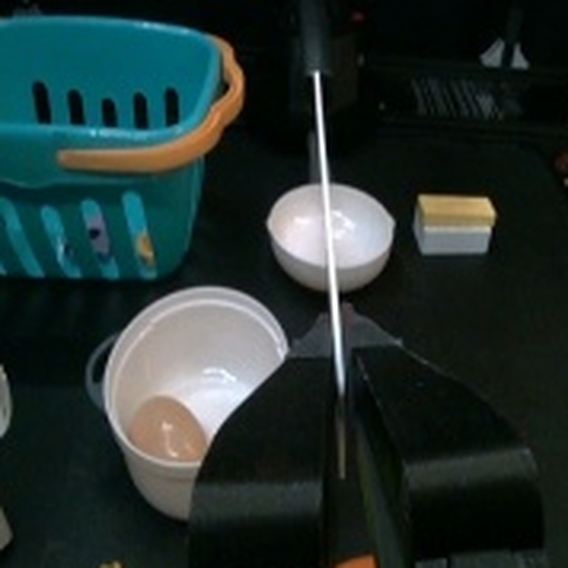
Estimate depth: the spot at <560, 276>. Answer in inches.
18.2 inches.
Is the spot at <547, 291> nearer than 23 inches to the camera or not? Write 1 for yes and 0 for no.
1
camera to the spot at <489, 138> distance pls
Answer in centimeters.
62.5 centimeters.
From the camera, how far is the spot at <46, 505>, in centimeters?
32.6 centimeters.
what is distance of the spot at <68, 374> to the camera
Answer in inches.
15.3 inches.
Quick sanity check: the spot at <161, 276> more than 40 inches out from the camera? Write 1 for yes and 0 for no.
0
